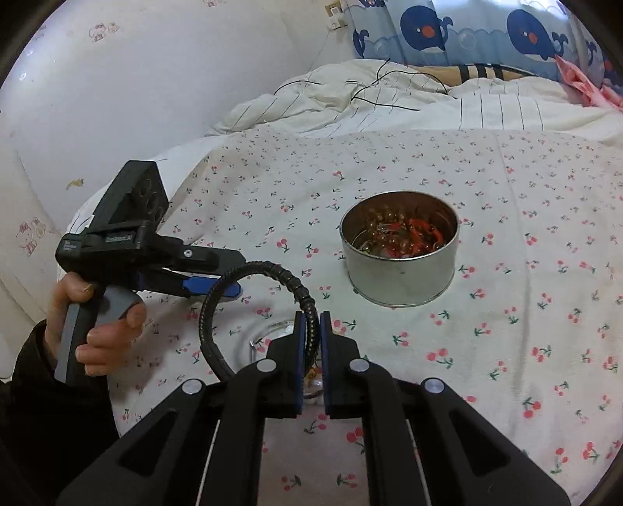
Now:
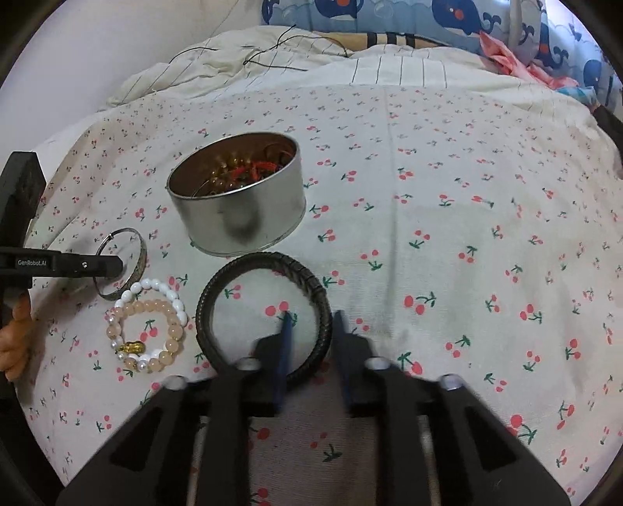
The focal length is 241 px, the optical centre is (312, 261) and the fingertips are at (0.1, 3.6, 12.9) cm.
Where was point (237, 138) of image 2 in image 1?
[393, 194]
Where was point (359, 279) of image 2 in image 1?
[502, 331]
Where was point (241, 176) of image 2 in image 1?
[398, 231]
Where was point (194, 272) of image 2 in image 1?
[362, 319]
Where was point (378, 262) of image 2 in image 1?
[516, 317]
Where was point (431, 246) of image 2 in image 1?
[552, 307]
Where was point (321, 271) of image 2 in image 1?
[474, 323]
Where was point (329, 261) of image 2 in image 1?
[480, 316]
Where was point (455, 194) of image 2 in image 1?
[568, 260]
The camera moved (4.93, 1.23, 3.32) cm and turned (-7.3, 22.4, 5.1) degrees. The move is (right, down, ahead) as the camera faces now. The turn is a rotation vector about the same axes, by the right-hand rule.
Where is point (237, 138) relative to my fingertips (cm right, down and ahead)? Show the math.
Same point in image 1: (393, 194)
Lens distortion: too large to triangulate
Depth by eye ≈ 18.3 cm
Right of the camera ≈ -6.5 cm
Down from the camera ≈ -10.8 cm
Offset = (right, down, depth) - fingertips = (-6.5, -10.8, 18.3) - (0.1, 3.6, 12.9) = (-6.6, -14.4, 5.4) cm
If I closed now, would that point be between the fingertips? no
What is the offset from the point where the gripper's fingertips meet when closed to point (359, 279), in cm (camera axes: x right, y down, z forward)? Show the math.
Same point in image 1: (502, 331)
Lens distortion: too large to triangulate
Depth by eye ≈ 13.0 cm
Right of the camera = (x - centre x) · depth / focal length = (359 - 312) · 13.0 / 241 = 2.5 cm
Down from the camera = (y - centre y) · depth / focal length = (279 - 261) · 13.0 / 241 = 1.0 cm
Offset = (right, down, depth) - fingertips = (2.5, 1.0, 13.0) - (0.1, 3.6, 12.9) = (2.4, -2.6, 0.1) cm
If I closed now, would that point be between the fingertips? no
